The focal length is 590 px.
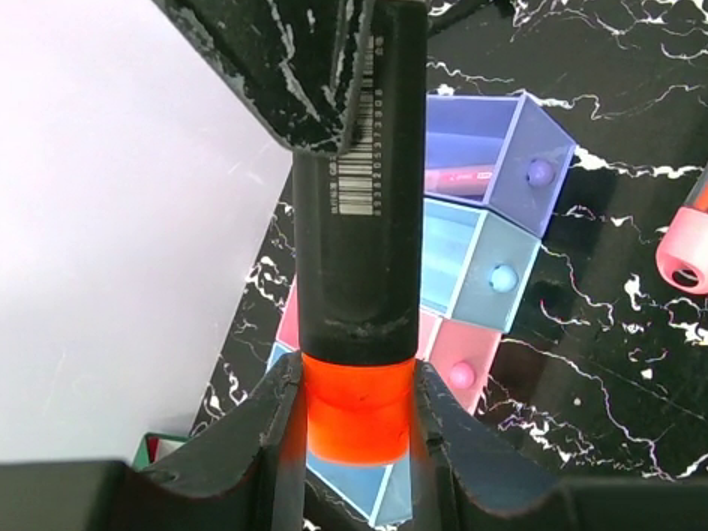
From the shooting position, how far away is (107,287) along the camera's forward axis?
0.588 m

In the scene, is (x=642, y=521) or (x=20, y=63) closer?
(x=642, y=521)

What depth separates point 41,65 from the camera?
49.5 cm

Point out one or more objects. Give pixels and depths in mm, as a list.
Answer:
- black marker (362, 233): 117 mm

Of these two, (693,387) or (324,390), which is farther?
(693,387)

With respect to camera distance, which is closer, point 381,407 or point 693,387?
point 381,407

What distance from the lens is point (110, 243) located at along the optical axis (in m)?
0.577

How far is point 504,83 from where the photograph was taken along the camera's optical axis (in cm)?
48.2

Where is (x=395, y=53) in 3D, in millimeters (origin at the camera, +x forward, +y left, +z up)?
(106, -7, 38)

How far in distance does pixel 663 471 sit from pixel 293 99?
0.338m

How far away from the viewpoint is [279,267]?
649mm

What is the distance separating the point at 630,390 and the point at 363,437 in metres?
0.283

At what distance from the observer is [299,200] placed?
0.120 metres

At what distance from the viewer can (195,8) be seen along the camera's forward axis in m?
0.088

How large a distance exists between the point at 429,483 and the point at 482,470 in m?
0.014

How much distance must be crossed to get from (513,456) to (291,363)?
2.59 inches

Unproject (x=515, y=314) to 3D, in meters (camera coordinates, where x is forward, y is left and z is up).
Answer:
(0.426, -0.119, -0.036)

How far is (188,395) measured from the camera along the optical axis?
689 millimetres
